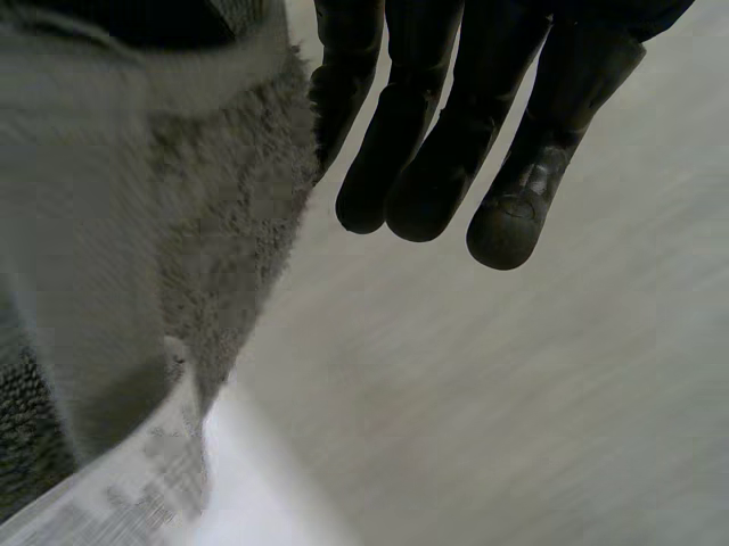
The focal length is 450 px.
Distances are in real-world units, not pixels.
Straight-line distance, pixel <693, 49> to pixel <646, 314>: 11.8 inches.
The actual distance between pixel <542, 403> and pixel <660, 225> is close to 9.4 inches.
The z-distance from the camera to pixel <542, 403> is 20.1 inches.
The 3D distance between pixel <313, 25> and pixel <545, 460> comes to 23.3 inches.
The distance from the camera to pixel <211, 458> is 21.1 inches.
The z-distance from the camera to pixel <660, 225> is 19.6 inches.
